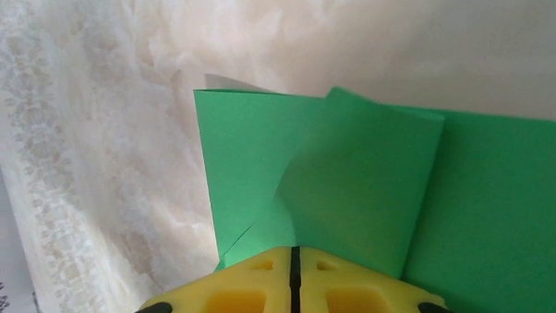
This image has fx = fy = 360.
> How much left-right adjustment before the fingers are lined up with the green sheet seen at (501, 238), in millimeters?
Roughly 34 millimeters right for the green sheet seen at (501, 238).
